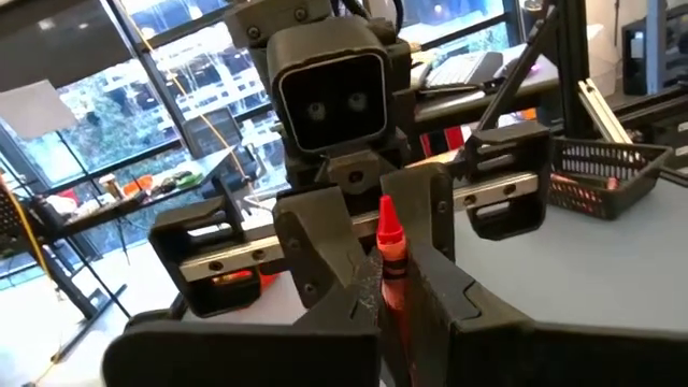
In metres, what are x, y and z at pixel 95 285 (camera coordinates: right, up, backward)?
(-1.981, -0.696, -2.704)

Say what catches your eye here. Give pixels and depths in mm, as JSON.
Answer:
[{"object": "single red crayon", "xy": [391, 253], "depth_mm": 93}]

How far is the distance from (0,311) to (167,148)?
2.086m

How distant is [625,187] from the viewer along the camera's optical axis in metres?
0.408

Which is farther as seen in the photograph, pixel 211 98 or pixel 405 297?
pixel 211 98

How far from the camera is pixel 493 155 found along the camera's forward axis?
0.171 meters

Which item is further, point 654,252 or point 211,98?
point 211,98

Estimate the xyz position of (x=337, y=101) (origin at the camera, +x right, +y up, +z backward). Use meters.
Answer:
(-0.004, 0.042, -0.152)

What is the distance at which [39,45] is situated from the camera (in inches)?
106.00

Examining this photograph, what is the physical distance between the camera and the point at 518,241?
1.448 feet

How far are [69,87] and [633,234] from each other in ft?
12.441

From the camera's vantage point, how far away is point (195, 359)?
0.035 m

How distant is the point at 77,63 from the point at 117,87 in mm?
305

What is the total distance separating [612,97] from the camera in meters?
2.766

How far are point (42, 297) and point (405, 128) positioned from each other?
3763mm

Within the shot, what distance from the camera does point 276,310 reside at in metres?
0.488

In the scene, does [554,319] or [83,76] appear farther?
[83,76]

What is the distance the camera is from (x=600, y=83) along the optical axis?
2.718 meters
